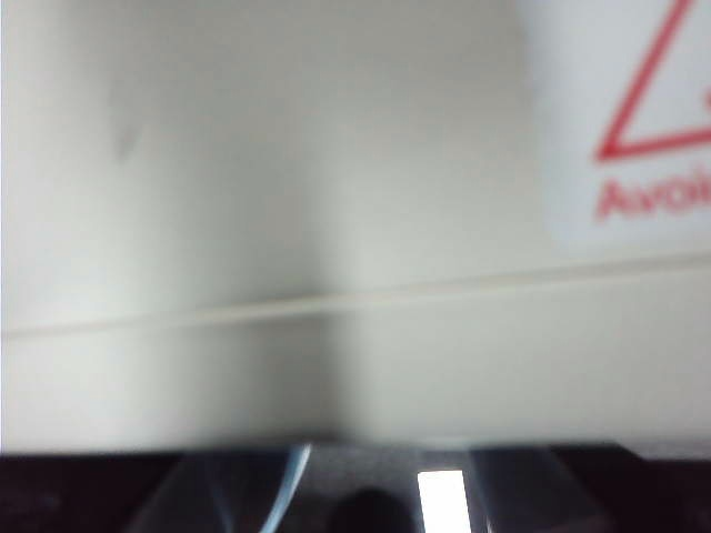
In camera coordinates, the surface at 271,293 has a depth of 50 mm.
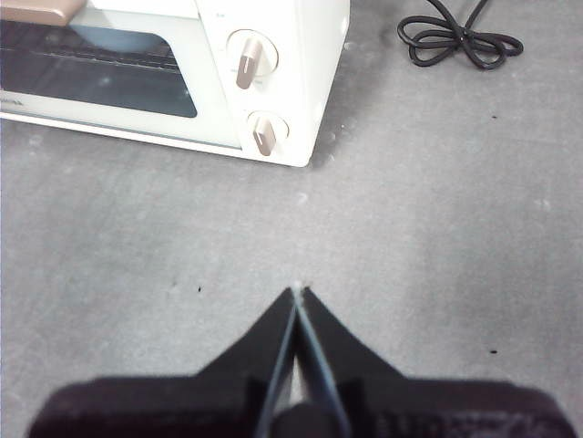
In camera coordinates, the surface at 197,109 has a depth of 354 mm.
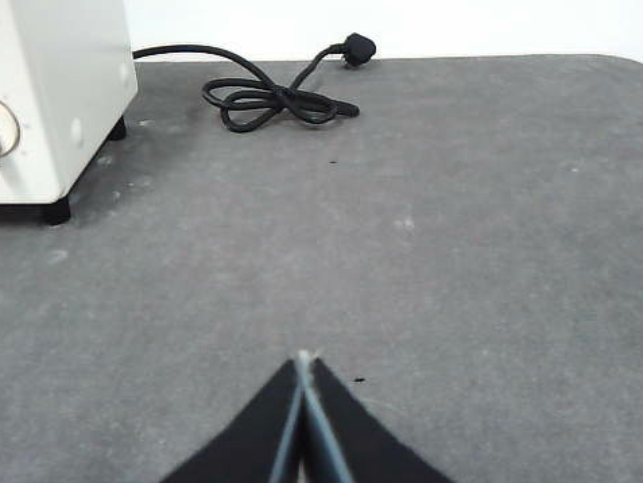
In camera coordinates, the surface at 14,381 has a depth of 285 mm.
